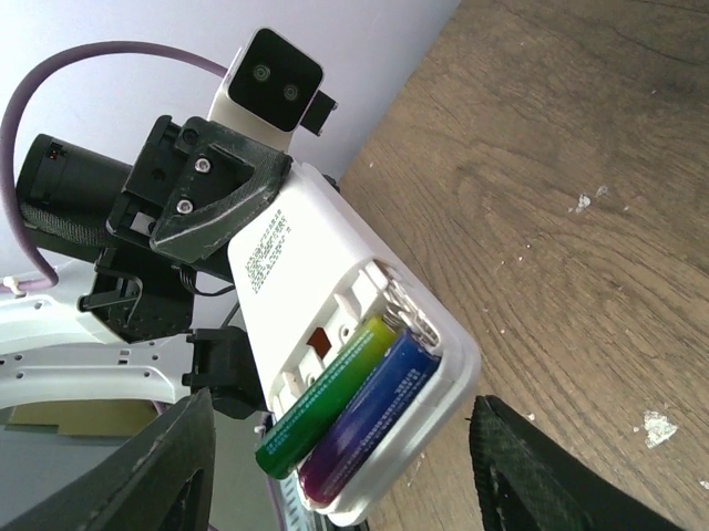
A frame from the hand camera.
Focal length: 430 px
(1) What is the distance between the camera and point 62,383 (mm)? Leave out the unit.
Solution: 407
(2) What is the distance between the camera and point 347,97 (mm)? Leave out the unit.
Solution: 653
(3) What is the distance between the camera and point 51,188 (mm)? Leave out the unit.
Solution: 244
